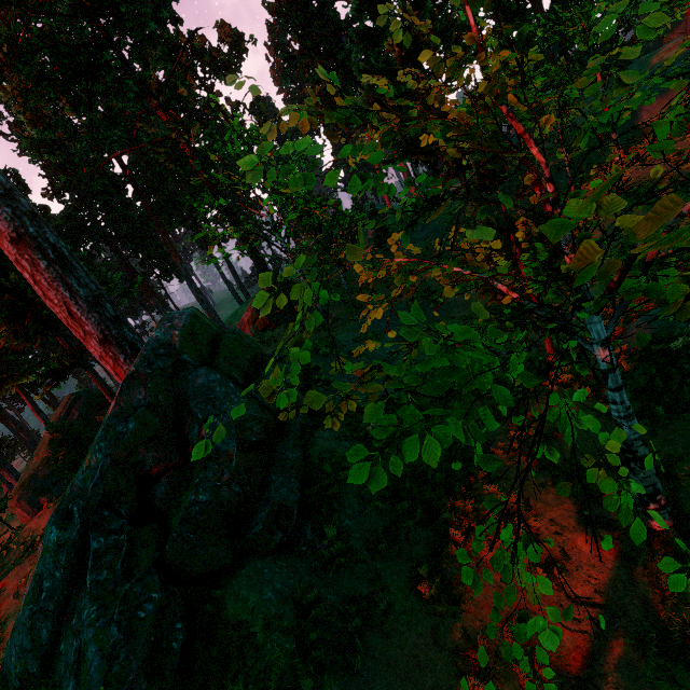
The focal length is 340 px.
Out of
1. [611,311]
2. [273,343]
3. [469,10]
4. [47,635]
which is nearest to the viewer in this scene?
[469,10]

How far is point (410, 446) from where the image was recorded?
81.6 inches

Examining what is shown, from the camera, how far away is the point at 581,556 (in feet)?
17.2

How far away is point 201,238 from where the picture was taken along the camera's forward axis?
5116 centimetres

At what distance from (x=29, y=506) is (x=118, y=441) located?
13.3 meters

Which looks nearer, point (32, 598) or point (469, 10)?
point (469, 10)

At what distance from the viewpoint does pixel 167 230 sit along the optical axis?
41.5 metres

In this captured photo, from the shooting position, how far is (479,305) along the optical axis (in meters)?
2.17

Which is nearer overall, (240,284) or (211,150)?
(211,150)

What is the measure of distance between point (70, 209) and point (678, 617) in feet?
161

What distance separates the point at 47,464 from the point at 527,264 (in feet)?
69.4

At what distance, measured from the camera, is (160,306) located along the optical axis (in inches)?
2159

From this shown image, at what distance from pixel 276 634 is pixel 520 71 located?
297 inches

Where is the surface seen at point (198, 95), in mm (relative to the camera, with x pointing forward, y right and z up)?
(37094, -15707, 26835)

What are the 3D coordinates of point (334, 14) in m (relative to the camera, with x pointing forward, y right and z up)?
(32.69, -0.97, 31.31)

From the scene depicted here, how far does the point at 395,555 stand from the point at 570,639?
2796 millimetres

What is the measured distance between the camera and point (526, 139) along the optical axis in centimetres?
328

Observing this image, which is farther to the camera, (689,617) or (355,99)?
(689,617)

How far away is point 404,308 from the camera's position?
64.3 ft

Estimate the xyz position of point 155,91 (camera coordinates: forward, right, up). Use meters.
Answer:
(15.50, -8.50, 11.41)

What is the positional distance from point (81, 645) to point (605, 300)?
27.7 ft

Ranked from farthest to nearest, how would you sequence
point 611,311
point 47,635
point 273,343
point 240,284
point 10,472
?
point 240,284
point 10,472
point 273,343
point 611,311
point 47,635

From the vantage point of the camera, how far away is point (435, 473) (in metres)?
7.39
